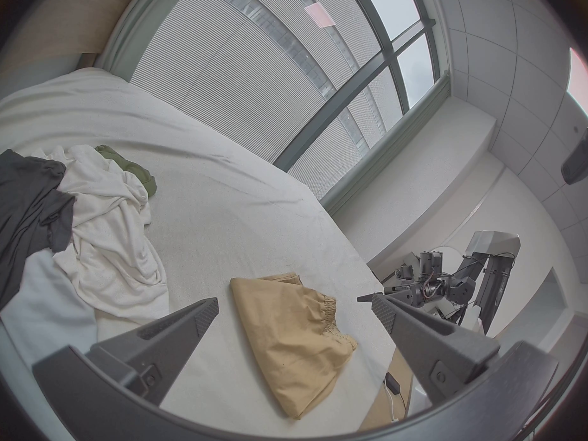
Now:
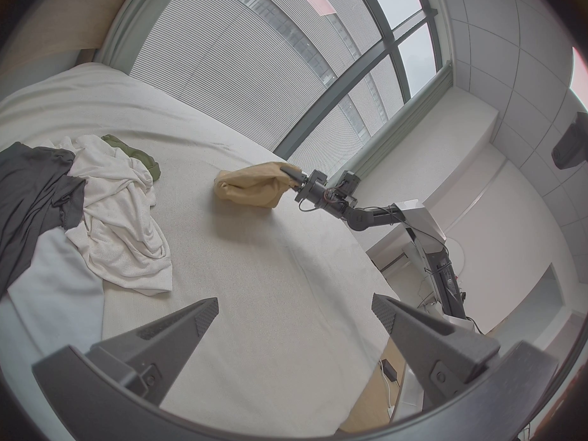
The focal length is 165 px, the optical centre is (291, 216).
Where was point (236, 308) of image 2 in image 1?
[238, 335]
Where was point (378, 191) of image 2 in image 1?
[377, 202]
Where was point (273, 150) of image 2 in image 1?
[273, 162]
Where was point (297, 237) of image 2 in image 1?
[299, 253]
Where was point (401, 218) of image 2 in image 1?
moved
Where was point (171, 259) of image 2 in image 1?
[168, 284]
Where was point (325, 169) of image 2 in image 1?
[324, 181]
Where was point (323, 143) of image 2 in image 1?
[322, 155]
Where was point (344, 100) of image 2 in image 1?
[343, 112]
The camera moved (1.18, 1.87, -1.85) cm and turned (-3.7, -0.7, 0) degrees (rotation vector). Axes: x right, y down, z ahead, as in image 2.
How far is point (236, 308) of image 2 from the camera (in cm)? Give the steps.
In image 1: (238, 335)
Lens distortion: too large to triangulate
Depth by eye ≈ 25.4 cm
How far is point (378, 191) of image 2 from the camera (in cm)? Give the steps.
In image 1: (377, 202)
Lens distortion: too large to triangulate
Depth by eye ≈ 187.9 cm
